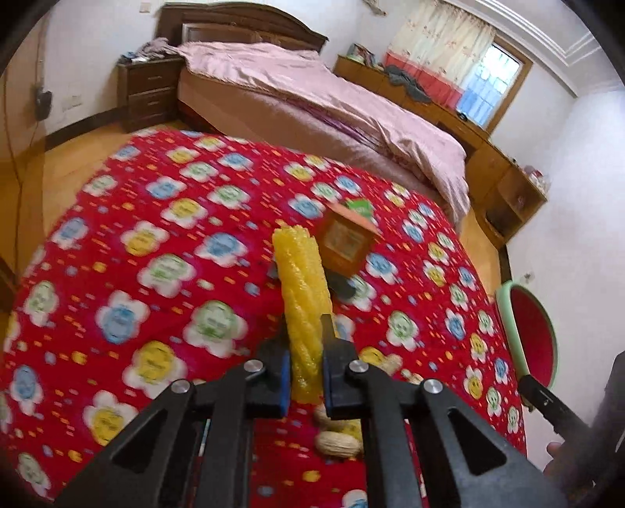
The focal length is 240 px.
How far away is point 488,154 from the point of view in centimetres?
207.7

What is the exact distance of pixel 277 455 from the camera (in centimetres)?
11.0

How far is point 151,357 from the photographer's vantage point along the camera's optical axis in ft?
0.401

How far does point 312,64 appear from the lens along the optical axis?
5.960 ft

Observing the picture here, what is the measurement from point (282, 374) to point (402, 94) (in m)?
3.402

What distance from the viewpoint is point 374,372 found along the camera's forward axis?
70 mm

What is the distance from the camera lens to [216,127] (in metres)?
1.162

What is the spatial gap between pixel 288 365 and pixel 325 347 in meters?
0.015

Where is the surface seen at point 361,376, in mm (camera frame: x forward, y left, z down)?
(68, -16, 37)

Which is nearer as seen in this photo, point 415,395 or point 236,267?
point 415,395

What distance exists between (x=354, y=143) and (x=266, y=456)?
0.939 metres

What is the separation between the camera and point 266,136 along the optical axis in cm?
100.0

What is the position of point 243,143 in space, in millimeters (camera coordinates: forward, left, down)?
(319, 98, -170)

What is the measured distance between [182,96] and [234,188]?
62.47 inches

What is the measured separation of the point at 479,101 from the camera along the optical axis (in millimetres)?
2187

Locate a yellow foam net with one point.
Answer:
[303, 297]

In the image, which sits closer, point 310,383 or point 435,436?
point 435,436
